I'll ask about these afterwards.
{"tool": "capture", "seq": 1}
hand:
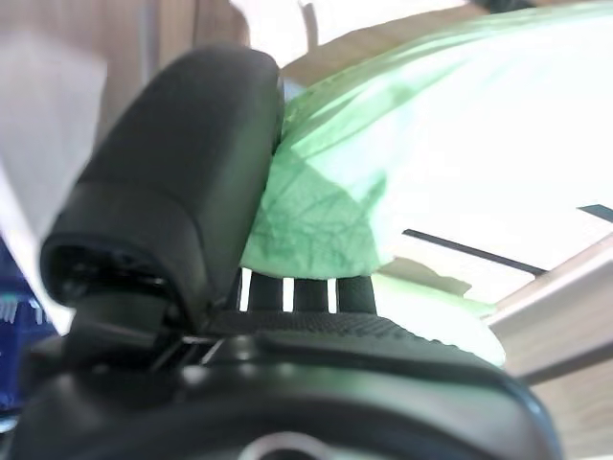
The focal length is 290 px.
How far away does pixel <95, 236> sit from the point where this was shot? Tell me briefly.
Roughly 2 inches from the viewpoint.
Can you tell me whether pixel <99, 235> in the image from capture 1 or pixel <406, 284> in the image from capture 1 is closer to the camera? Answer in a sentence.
Pixel <99, 235> in the image from capture 1 is closer.
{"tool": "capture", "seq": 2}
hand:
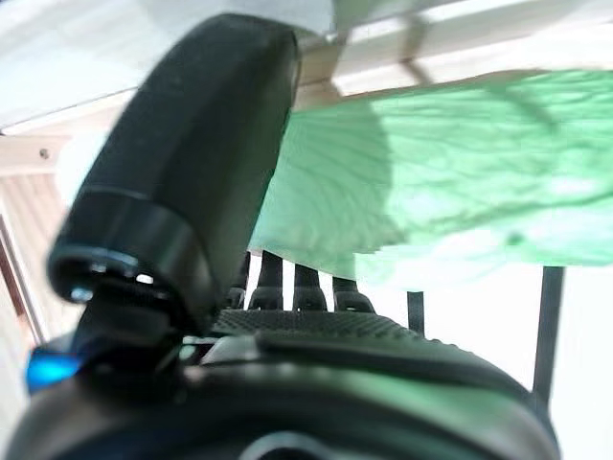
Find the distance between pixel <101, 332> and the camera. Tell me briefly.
2 inches.
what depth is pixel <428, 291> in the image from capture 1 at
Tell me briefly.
Maybe 11 inches.
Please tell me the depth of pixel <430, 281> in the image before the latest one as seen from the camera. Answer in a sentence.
Its depth is about 11 inches.
